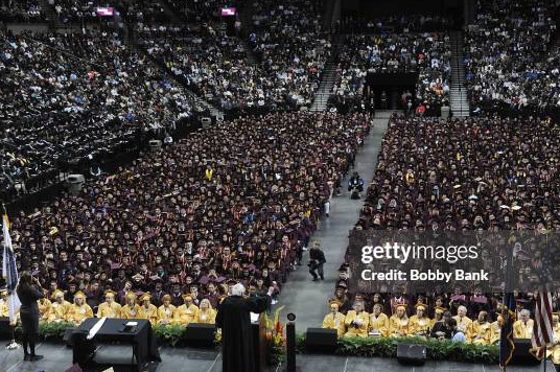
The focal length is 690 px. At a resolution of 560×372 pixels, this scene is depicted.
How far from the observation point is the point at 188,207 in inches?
936

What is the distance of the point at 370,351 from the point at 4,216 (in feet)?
22.2

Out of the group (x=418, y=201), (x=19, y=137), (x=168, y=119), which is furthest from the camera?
(x=168, y=119)

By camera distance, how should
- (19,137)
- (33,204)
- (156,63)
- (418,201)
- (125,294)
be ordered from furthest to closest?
(156,63), (19,137), (33,204), (418,201), (125,294)

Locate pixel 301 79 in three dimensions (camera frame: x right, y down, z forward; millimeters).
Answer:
(1566, -7740, 50441)

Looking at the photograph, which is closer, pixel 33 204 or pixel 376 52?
pixel 33 204

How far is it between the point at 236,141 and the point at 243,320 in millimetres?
24662

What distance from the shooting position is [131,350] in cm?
1198

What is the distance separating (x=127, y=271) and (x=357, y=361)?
7.95m

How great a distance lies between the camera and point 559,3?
53.6 meters

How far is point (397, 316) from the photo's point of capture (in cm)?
1367

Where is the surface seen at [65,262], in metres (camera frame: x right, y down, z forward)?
(-5.69, 2.04, 18.38)

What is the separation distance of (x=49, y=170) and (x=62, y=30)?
82.5 ft

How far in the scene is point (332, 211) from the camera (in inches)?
1013

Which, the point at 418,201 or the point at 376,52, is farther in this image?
the point at 376,52

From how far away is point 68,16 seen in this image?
2026 inches

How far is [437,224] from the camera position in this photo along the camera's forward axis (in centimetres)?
1908

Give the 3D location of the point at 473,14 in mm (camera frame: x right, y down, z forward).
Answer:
(15832, -14039, 56247)

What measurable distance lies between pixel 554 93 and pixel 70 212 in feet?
101

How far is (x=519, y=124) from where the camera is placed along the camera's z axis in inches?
1411

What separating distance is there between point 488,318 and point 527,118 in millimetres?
28550

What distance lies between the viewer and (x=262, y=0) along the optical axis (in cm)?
6105

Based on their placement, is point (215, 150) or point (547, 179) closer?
point (547, 179)
